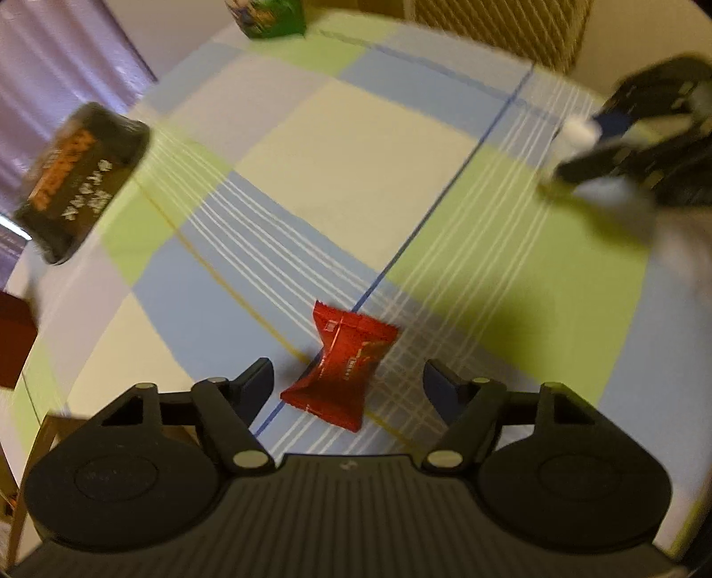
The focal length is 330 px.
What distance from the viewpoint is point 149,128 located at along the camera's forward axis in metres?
0.330

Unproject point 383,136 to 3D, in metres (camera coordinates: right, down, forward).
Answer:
(0.027, -0.122, 0.256)

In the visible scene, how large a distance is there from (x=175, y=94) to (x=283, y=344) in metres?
0.376

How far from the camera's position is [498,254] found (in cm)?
20.5

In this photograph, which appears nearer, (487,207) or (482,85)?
(487,207)

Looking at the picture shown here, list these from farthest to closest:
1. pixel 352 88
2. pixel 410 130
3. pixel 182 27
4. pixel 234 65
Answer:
pixel 182 27 > pixel 234 65 > pixel 352 88 > pixel 410 130

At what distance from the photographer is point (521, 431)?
16.1 cm

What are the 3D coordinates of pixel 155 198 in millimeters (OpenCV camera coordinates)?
(-193, -84, 280)

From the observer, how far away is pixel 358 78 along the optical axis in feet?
0.951

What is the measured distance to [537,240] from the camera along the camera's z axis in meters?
0.203

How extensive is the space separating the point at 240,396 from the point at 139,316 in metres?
0.188

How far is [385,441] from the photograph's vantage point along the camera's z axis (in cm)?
17.8

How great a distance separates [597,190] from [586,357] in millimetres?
137

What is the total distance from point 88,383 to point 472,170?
37.8 centimetres

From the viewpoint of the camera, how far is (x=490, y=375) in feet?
0.592

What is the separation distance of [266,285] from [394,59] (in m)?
0.272

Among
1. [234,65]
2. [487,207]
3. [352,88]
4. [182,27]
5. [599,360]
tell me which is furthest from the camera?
[182,27]

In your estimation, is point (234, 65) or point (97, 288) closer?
point (97, 288)

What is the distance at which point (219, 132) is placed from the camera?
29.6 centimetres

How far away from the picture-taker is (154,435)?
0.060m

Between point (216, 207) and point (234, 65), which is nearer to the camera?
point (216, 207)

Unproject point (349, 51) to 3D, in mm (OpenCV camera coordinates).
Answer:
(-1, -266, 312)

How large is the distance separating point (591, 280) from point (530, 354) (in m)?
0.072
